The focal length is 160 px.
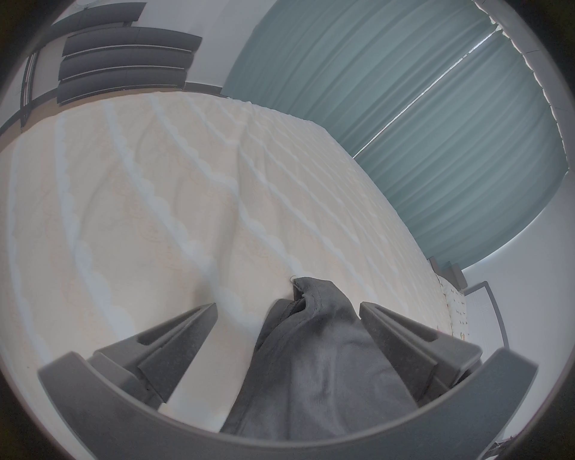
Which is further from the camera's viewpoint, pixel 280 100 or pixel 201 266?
pixel 280 100

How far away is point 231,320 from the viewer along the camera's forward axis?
10.5cm

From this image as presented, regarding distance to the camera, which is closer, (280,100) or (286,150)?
(286,150)

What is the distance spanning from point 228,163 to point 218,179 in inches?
1.47

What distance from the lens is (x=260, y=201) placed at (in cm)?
19.3

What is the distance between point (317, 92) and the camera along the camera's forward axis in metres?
1.043

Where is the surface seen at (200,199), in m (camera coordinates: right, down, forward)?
(-0.085, -0.031, 0.142)

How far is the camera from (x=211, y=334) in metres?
0.091

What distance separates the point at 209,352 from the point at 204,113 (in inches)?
13.62

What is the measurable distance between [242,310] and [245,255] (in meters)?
0.049

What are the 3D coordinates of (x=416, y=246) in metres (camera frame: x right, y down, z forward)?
(0.883, 0.110, 0.865)

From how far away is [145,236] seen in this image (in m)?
0.096

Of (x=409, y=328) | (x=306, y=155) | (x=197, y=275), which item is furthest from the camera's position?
(x=306, y=155)

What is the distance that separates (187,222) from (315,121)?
145.3 cm

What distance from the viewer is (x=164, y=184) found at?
12.7 cm

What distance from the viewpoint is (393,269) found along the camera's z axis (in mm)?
352

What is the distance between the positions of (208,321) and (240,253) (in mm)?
68

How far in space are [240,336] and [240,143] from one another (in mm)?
261

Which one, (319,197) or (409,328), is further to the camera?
(319,197)

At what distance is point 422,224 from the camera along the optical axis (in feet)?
3.852

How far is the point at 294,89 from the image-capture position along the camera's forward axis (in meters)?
1.116

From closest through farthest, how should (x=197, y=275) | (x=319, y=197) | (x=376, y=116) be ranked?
(x=197, y=275) → (x=319, y=197) → (x=376, y=116)

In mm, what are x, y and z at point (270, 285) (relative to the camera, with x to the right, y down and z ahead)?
(-15, 51, 139)
